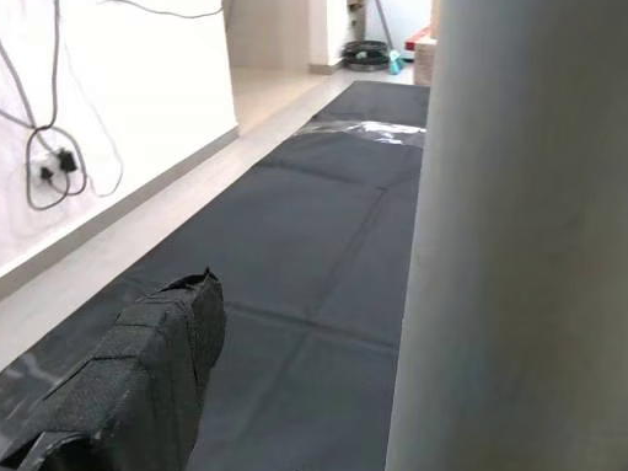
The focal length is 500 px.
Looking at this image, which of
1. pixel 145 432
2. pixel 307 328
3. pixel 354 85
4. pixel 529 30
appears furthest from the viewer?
pixel 354 85

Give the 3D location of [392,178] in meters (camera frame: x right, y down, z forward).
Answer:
(0.085, -0.061, 0.532)

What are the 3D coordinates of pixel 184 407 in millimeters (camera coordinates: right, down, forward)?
(-20, 27, 80)

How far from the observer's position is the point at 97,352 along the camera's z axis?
73mm

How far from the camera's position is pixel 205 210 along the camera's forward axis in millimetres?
484

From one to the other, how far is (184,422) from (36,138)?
1656 mm

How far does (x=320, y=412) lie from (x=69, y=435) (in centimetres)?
23.3

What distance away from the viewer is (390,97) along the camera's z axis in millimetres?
796

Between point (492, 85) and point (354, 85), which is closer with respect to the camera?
point (492, 85)

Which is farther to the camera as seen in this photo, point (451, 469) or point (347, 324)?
point (347, 324)

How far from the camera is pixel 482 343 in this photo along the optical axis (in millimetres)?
62

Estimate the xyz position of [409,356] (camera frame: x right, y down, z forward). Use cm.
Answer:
(1.4, 1.8, 7.4)

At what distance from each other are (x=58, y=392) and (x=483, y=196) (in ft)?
0.195

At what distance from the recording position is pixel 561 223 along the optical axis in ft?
0.169

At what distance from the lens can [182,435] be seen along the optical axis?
0.080 m

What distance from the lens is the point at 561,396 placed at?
0.059m

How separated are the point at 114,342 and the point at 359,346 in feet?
0.849

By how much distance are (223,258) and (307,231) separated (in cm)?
7.8

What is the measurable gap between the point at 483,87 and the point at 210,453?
0.826 feet

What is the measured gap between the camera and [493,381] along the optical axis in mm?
62

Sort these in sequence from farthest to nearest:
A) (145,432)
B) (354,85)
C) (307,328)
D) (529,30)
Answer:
(354,85) → (307,328) → (145,432) → (529,30)

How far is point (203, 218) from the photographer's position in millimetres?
471

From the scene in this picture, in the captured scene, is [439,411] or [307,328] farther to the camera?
[307,328]
